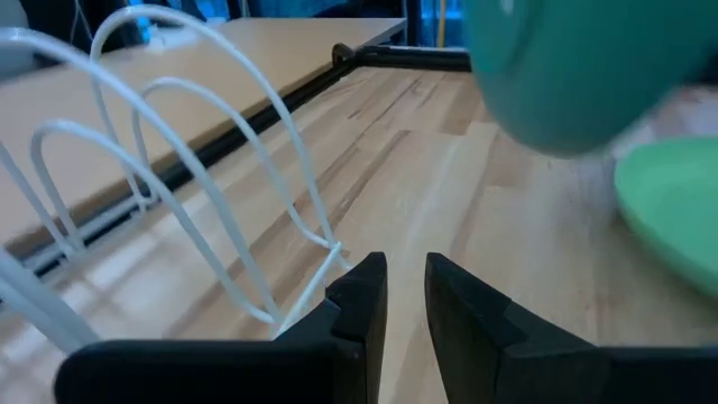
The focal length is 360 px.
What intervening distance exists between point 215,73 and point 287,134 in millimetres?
450

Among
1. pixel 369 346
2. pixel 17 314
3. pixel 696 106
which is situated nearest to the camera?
pixel 369 346

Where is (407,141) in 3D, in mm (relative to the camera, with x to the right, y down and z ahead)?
(58, -82, 466)

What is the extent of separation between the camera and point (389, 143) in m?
0.470

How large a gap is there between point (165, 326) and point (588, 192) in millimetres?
390

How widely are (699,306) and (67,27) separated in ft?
11.599

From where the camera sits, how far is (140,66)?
3.111 feet

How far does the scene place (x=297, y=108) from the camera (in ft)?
1.975

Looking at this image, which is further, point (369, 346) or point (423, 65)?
point (423, 65)

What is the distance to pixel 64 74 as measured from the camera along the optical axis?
88.5 cm

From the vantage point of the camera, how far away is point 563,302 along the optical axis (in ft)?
0.832

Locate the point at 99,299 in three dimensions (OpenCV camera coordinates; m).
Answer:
(-0.208, 0.074, 0.284)

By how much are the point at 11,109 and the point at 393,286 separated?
2.772 ft

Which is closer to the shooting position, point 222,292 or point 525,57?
point 525,57

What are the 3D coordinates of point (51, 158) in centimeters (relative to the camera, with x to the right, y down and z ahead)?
(-43.2, -6.5, 49.7)

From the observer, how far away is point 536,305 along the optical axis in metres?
0.252

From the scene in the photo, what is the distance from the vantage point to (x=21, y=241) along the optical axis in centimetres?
35.5

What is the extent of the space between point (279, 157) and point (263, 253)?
0.175 metres

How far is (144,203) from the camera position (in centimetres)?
37.7

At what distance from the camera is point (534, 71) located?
0.500 feet

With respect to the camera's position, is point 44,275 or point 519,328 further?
point 44,275

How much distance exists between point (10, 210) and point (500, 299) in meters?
0.526

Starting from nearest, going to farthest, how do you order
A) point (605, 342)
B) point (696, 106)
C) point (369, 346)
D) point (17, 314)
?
point (369, 346) → point (605, 342) → point (17, 314) → point (696, 106)
